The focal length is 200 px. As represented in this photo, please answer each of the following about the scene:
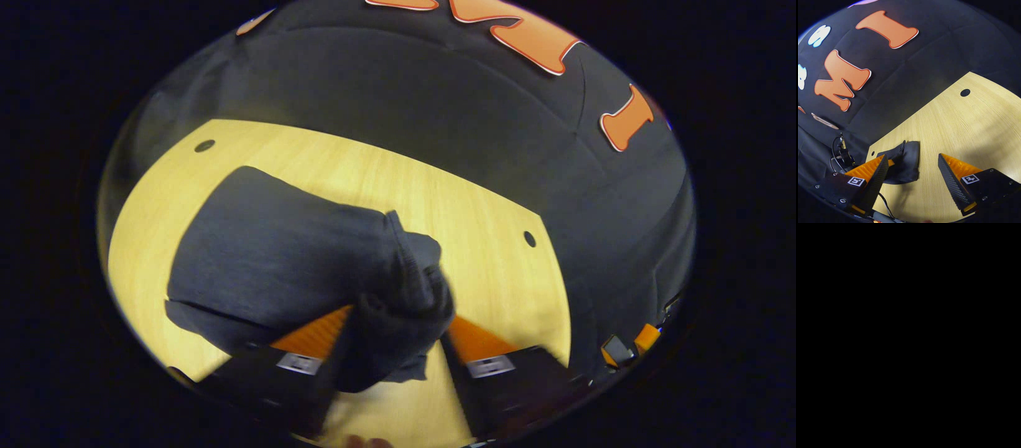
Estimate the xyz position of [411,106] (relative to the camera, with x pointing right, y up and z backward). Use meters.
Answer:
(0.028, 0.278, -0.336)

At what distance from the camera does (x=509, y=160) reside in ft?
1.314

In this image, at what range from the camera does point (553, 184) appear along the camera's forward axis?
1.374ft

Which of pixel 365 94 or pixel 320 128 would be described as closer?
pixel 365 94

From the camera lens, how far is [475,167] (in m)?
0.443

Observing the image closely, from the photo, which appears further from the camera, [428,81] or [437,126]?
[437,126]

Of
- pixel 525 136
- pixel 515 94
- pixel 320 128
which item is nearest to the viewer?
pixel 515 94

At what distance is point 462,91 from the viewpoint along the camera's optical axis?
282 mm

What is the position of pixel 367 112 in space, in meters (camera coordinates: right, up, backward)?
(-0.065, 0.282, -0.356)

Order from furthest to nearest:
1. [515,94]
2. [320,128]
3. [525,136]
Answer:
[320,128] → [525,136] → [515,94]

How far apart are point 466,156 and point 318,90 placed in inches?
15.16

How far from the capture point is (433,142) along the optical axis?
40.8 centimetres

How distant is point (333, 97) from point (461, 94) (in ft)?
0.868

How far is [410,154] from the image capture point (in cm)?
44.8

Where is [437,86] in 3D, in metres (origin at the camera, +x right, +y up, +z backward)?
(0.074, 0.304, -0.283)

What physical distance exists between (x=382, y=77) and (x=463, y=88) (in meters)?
0.159

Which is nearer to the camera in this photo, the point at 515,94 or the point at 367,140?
the point at 515,94

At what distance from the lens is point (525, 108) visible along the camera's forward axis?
27.0 cm

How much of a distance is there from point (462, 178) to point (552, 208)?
333mm

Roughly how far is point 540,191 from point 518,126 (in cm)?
24.1

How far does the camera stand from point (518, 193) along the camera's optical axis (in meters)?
0.487

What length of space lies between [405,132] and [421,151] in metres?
0.070

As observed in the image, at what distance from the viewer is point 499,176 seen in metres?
0.450
